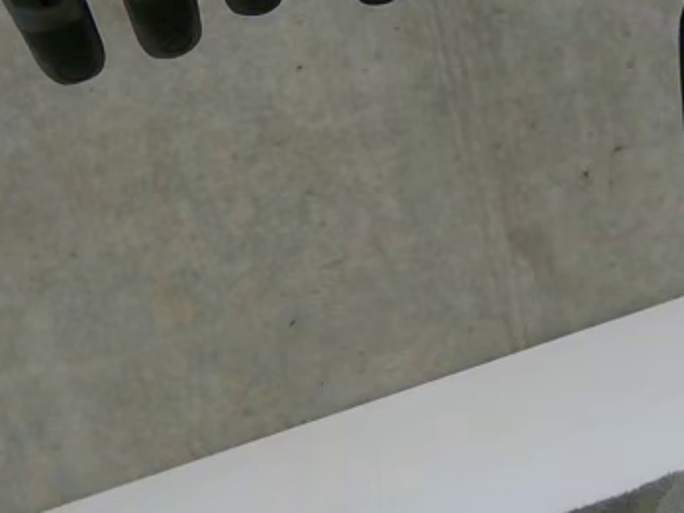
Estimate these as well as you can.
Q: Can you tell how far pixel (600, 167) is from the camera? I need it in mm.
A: 725 millimeters
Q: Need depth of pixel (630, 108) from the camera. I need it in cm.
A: 71.6 centimeters
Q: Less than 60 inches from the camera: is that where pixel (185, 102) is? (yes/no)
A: yes
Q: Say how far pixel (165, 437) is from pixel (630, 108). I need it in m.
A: 0.538 meters
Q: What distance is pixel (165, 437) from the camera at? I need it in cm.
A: 73.1 centimeters
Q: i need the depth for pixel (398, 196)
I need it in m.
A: 0.706 meters
